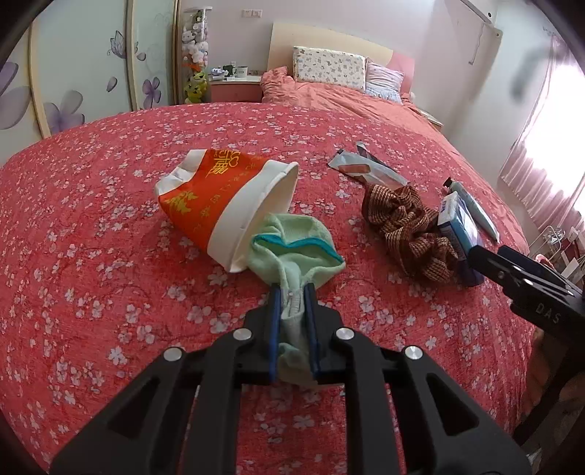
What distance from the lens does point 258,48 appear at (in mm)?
1454

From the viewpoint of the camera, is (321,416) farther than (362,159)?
No

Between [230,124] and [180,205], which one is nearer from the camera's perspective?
[180,205]

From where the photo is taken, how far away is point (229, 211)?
121mm

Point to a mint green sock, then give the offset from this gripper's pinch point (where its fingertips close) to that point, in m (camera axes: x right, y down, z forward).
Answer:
(296, 252), offset (0.003, -0.027, 0.004)

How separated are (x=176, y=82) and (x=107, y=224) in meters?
2.197

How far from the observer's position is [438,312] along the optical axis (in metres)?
0.140

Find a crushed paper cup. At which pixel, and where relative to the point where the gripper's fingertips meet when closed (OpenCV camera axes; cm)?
(227, 205), offset (-3.7, -5.4, -0.7)

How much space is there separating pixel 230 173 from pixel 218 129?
163 mm

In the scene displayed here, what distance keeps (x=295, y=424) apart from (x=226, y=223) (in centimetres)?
11.4

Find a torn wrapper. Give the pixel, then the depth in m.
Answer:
(366, 170), 0.220 m

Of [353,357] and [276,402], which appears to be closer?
[353,357]

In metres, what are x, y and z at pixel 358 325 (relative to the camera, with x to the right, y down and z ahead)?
(0.041, 0.053, 0.127)

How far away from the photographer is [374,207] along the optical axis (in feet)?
0.528

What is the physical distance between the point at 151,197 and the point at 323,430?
0.689 ft

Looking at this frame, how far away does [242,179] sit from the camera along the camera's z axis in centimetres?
13.5

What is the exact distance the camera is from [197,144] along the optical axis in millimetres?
229

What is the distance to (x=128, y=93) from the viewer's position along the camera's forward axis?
898 millimetres

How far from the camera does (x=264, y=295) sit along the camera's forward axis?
5.17 inches

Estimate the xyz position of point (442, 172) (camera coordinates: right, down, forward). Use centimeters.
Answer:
(25.0, -11.2, 30.1)
